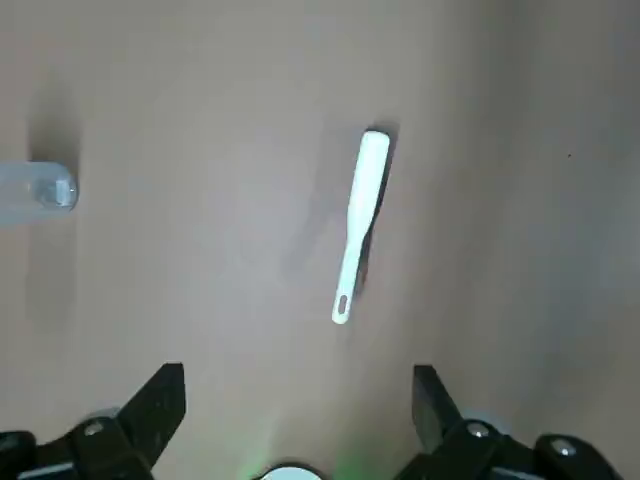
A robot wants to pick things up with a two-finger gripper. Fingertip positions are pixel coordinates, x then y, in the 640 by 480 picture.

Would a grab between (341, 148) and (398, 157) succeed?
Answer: No

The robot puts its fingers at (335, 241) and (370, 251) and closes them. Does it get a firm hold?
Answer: Yes

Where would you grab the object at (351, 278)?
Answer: [[340, 220], [375, 227]]

